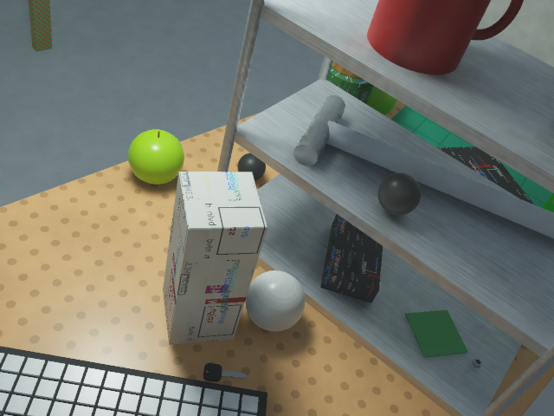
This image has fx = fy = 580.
(1) Depth reading at the key at x=219, y=373? No need to be exact.
Solution: 60 centimetres
(2) Depth reading at the tile at x=435, y=333? No need to be exact.
Solution: 68 centimetres
(3) Depth reading at the ball at x=275, y=301? No need to be exact.
Solution: 61 centimetres
(4) Depth reading at the box at x=351, y=262? No need to be exact.
Solution: 70 centimetres
(5) Depth reading at the spot at x=440, y=20? No need to be exact.
Solution: 47 centimetres
(6) Depth reading at the spot at x=503, y=115? No need to be exact.
Solution: 48 centimetres
(7) Say the depth of the spot at x=91, y=366. No need to be exact.
Solution: 56 centimetres
(8) What depth would a depth sensor at the camera report for the spot at x=77, y=79? No need to be exact.
Solution: 213 centimetres
